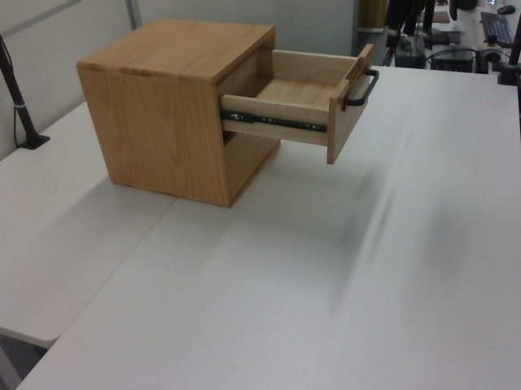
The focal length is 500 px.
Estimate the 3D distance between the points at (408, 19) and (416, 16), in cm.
1.6
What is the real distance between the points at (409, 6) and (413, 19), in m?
0.09
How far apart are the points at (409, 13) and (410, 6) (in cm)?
1.3
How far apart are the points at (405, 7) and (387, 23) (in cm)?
5.0
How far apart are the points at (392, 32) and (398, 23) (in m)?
0.03
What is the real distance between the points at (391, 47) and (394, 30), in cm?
3.7
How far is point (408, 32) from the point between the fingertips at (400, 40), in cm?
4.4
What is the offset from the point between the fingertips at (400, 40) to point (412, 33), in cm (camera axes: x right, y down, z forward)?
3.1, -2.1, 2.4
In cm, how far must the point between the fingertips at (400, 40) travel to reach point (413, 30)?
4.6
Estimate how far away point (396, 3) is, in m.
0.89
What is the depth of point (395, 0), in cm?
88.6
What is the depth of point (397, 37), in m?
0.94
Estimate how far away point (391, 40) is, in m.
0.94
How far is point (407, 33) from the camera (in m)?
1.02
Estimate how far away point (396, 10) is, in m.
0.89
